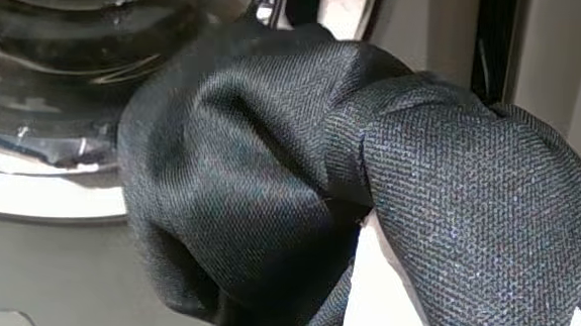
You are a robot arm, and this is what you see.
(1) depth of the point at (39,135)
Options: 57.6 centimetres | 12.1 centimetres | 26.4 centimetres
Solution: 57.6 centimetres
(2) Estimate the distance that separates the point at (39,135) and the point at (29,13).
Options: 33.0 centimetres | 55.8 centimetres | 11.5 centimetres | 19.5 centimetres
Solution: 11.5 centimetres
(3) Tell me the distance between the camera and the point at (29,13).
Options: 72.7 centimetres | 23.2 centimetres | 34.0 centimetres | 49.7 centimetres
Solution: 49.7 centimetres
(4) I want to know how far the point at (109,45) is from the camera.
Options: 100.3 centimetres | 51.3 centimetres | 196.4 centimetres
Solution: 51.3 centimetres
